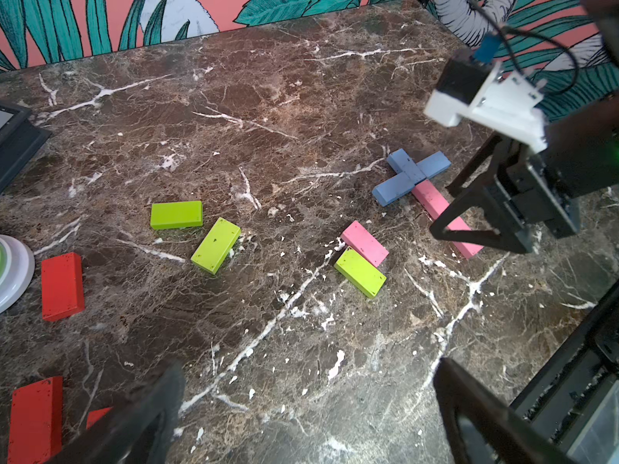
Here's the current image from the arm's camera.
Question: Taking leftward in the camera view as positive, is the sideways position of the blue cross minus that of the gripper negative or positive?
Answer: Negative

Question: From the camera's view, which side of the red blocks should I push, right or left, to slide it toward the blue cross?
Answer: Left

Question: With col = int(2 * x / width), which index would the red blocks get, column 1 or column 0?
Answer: Column 0

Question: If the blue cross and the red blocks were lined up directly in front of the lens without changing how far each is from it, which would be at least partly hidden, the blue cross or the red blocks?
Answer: The blue cross

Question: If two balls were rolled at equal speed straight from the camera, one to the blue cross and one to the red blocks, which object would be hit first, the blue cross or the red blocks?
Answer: The red blocks

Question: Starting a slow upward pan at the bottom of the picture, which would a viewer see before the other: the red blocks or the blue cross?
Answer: The red blocks

